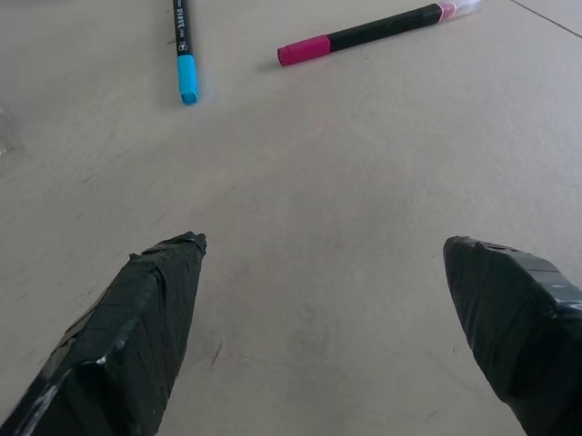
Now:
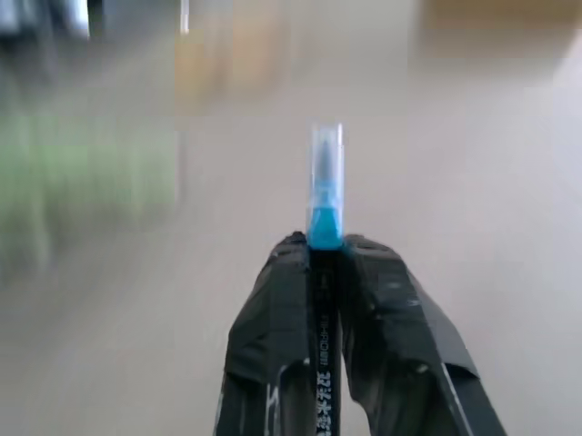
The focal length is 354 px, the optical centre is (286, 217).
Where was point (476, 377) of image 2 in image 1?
on the gripper
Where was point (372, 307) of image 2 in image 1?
on the gripper
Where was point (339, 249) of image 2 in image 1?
on the gripper
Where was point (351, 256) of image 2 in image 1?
on the gripper
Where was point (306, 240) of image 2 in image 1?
on the gripper
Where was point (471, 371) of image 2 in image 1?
on the gripper
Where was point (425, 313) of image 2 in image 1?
on the gripper
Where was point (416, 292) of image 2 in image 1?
on the gripper
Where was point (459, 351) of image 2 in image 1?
on the gripper
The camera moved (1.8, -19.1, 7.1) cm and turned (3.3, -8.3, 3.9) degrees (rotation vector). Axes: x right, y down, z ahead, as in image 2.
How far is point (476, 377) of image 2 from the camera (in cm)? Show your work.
In image 1: it moves with the camera, so can't triangulate
Depth by eye ≈ 5.8 cm
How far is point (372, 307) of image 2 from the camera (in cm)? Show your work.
In image 1: it moves with the camera, so can't triangulate
Depth by eye ≈ 6.3 cm
